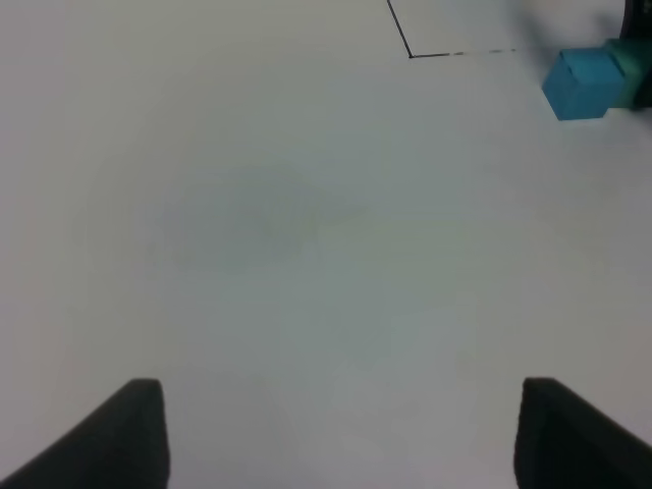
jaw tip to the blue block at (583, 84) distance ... 15.3 inches
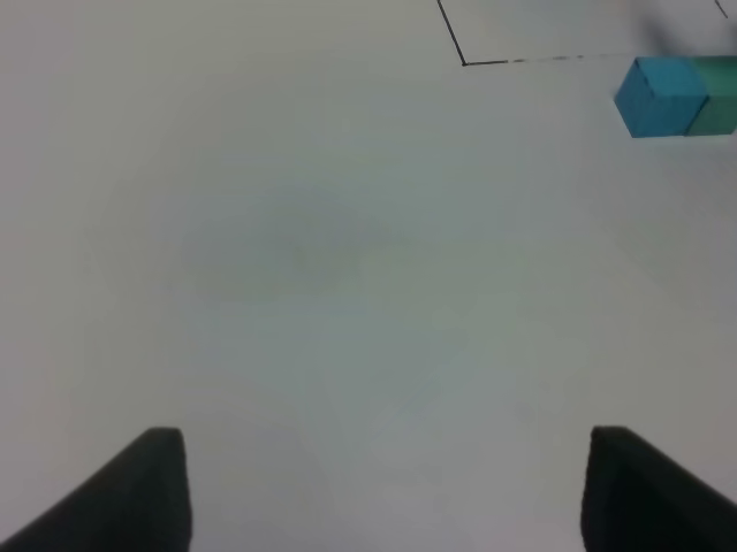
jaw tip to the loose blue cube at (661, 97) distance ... 15.3 inches
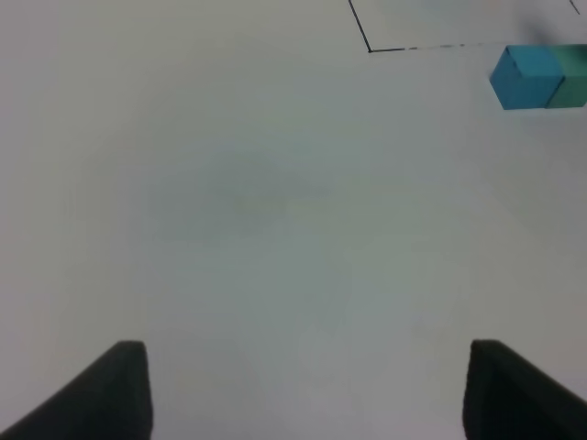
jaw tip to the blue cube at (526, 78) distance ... 15.3 inches
